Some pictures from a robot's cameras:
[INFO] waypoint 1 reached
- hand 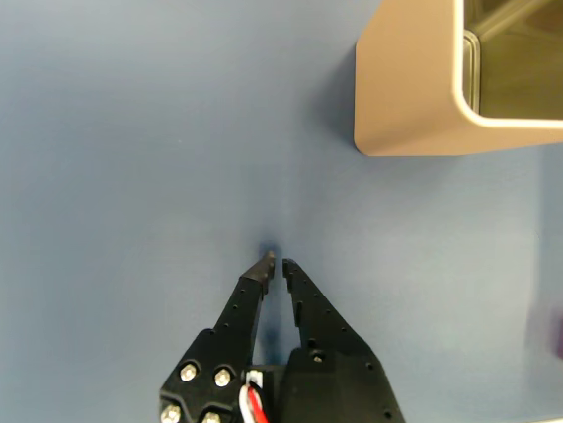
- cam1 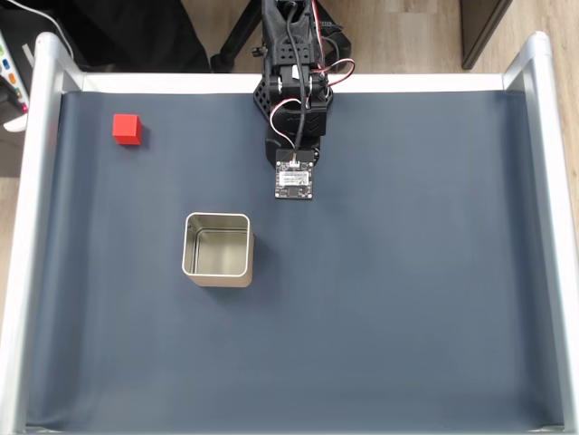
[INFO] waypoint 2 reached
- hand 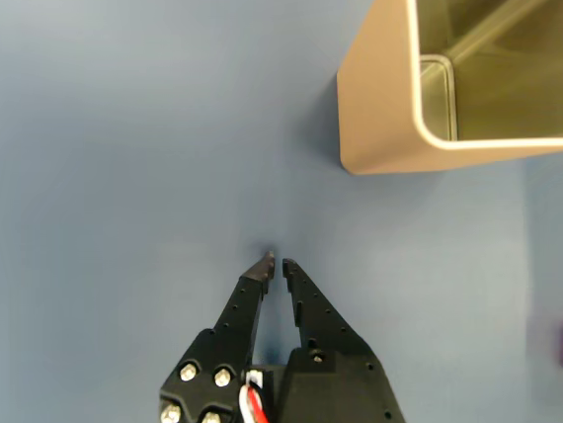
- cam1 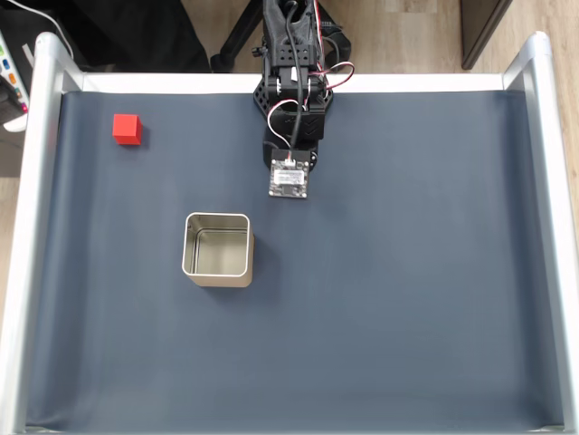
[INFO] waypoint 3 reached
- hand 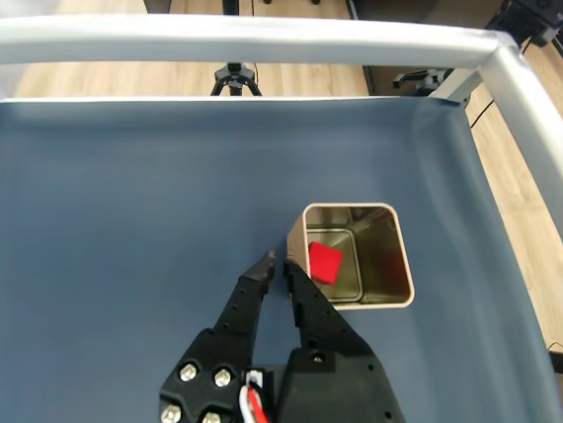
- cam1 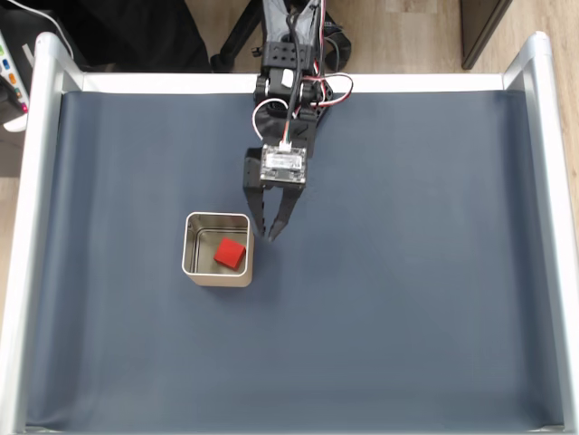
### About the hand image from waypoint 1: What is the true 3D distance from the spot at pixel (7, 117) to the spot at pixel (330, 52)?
21.0 centimeters

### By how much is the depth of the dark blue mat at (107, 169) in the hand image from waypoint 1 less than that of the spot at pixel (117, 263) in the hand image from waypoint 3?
9.3 centimeters

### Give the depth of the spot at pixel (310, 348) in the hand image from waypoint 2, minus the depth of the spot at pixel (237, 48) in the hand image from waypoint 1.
-6.4 centimeters

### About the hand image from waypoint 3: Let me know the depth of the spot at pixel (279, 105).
32.6 centimeters

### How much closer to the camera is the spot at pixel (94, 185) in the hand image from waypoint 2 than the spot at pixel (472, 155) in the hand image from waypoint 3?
17.7 centimeters

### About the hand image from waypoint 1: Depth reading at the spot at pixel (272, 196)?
15.4 centimeters

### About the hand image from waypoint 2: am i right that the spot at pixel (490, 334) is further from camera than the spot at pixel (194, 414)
yes

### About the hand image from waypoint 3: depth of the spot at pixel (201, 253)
25.4 centimeters

